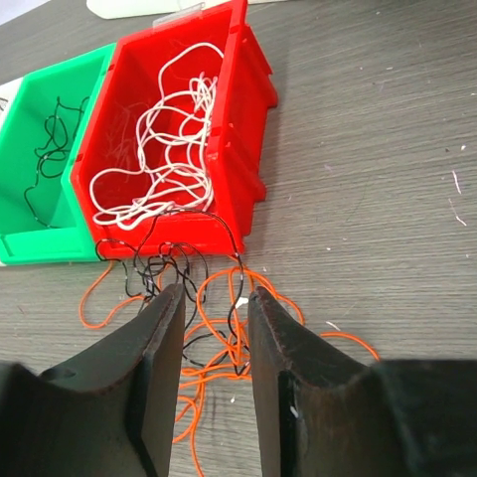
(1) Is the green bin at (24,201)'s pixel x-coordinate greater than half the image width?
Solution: no
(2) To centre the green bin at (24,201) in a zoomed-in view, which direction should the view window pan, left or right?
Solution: left
